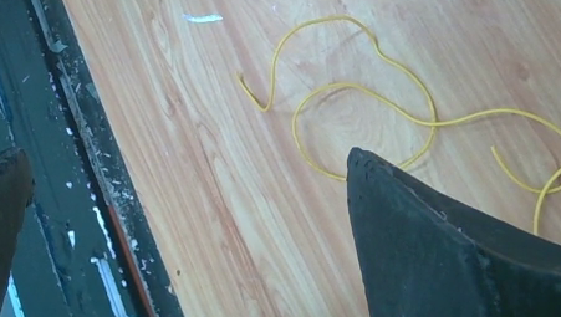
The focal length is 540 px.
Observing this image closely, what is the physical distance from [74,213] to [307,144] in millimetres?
208

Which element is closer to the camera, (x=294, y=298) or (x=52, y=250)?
(x=294, y=298)

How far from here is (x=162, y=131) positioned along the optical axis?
1.263 ft

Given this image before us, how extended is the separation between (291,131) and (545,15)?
0.494 ft

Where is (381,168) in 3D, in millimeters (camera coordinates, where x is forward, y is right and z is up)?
(127, 22, -2)

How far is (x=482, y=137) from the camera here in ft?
0.984

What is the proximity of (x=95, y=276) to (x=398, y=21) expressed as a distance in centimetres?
29.1

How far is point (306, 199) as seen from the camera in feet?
1.122

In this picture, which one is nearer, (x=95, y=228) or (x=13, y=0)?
(x=95, y=228)

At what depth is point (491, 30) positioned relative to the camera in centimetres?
29.4

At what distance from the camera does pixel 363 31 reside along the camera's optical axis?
0.322 metres

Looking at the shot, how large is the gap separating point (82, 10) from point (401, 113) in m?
0.267

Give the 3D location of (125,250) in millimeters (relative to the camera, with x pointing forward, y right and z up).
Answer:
(410, -121, -71)

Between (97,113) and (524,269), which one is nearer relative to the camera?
(524,269)

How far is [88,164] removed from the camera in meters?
0.421

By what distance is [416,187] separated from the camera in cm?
11.6

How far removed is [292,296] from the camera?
0.349 m

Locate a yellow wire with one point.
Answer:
[378,97]
